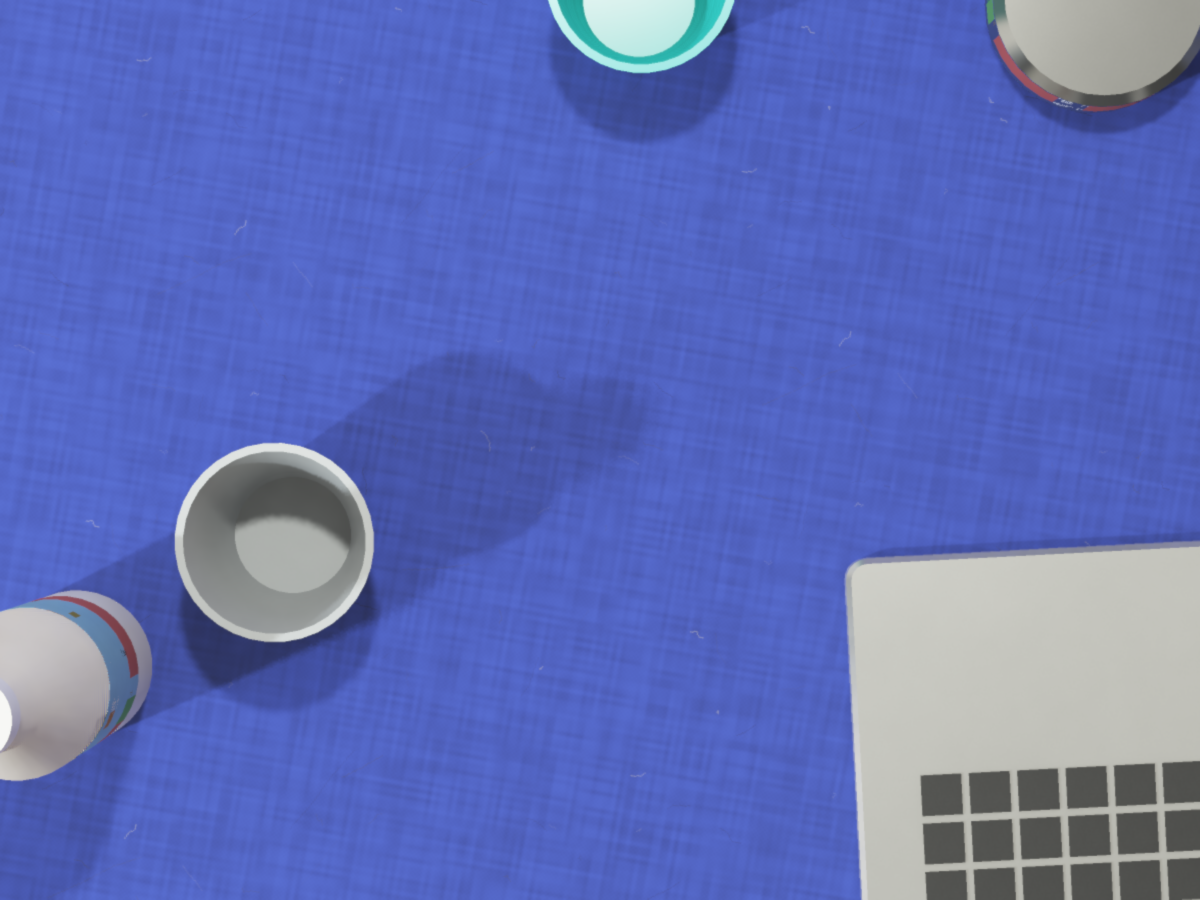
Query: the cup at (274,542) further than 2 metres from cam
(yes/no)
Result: no
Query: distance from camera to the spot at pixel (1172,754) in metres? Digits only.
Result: 1.31
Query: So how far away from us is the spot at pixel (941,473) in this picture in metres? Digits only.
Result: 1.32
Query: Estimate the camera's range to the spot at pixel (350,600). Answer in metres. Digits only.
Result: 1.24
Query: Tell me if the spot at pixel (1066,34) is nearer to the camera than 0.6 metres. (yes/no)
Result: no
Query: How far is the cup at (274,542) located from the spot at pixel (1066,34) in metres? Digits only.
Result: 0.37
